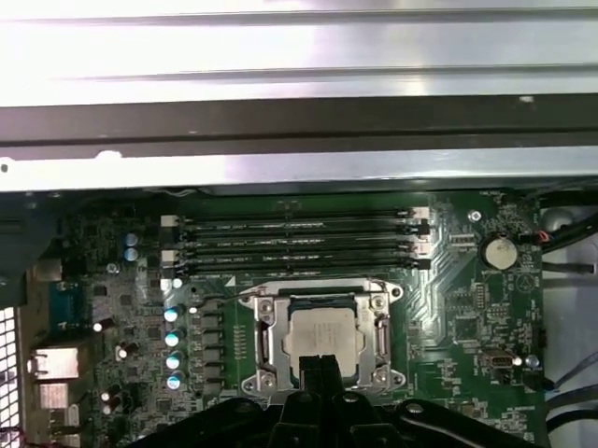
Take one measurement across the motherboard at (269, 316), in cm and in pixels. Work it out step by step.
True size ≈ 30.4 cm
Edges: (52, 320), (541, 313)
Size in the image = √((541 − 52)² + (320 − 313)²) = 489 px
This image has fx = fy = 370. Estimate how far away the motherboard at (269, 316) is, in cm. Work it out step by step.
Distance = focal length × true size ÷ size in the image = 370 × 30.4 ÷ 489 = 23.0 cm
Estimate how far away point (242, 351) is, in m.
0.23
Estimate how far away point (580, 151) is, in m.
0.08
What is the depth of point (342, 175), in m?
0.08
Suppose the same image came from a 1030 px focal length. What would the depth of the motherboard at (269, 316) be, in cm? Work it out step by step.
Distance = focal length × true size ÷ size in the image = 1030 × 30.4 ÷ 489 = 64.0 cm
